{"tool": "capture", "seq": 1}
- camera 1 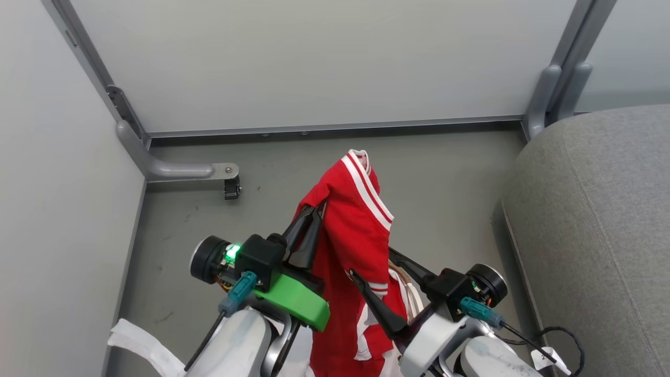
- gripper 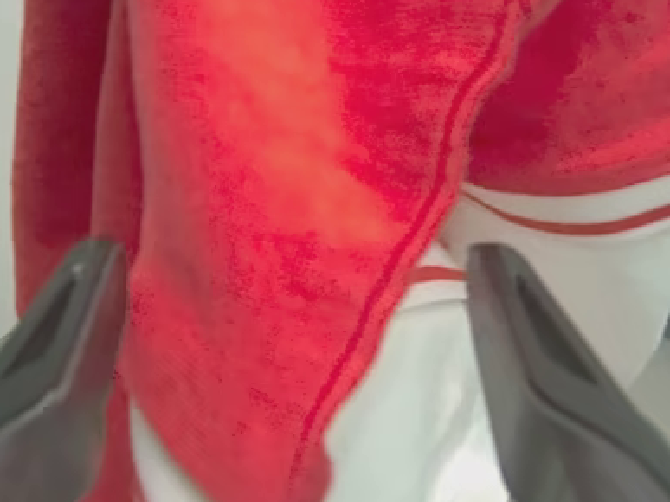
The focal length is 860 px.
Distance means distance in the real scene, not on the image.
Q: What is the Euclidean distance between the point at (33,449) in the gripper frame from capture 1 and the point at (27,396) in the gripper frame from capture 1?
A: 6 mm
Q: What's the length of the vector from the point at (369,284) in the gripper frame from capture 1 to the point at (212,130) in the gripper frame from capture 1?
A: 27 mm
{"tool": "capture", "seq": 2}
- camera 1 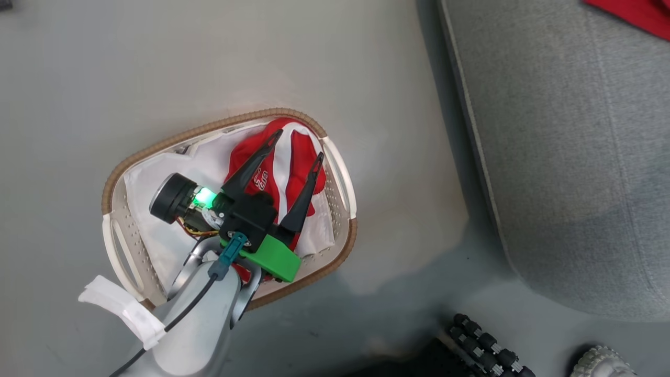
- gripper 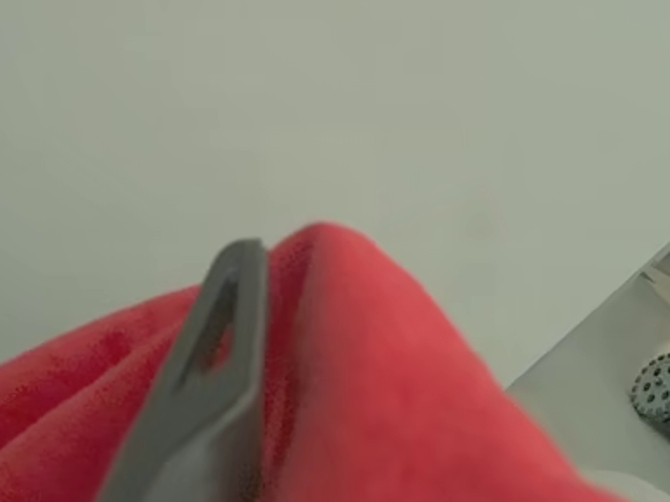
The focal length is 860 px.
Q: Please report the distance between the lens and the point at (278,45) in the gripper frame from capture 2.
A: 562 mm
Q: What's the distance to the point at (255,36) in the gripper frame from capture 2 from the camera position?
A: 547 mm
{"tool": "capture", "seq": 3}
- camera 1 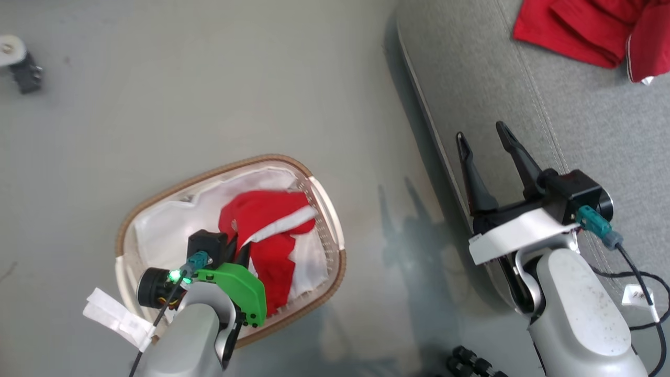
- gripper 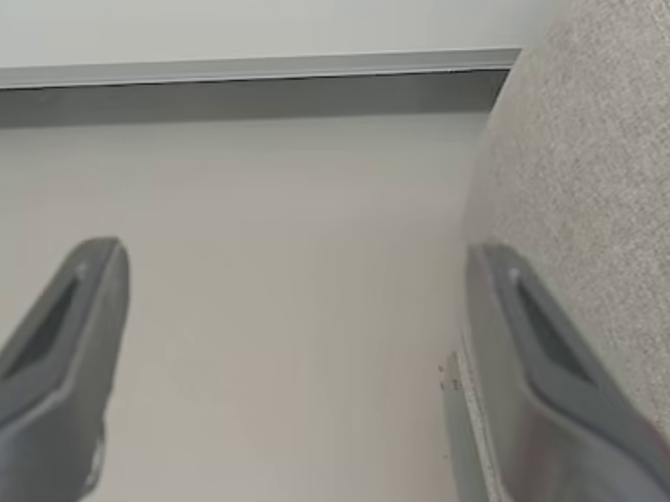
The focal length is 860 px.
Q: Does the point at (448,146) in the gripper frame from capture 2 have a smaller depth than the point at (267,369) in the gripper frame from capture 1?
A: no
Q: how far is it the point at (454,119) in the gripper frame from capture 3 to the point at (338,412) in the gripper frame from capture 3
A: 297 mm
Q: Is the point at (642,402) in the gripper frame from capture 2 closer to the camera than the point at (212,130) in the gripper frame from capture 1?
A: no
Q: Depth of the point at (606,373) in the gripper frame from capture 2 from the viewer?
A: 2447 mm
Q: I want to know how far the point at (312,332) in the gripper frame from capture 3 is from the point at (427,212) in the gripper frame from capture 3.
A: 141 mm
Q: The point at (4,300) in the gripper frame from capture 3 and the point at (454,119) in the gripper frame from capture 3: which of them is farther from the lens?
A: the point at (454,119) in the gripper frame from capture 3
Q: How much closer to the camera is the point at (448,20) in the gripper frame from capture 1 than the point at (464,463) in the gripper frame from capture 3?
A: 430 mm
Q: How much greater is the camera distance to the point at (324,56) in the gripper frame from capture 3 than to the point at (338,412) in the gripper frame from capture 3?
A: 112 mm
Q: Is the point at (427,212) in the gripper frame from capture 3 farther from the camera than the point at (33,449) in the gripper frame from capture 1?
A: yes
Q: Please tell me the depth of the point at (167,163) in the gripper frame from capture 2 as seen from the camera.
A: 592 mm
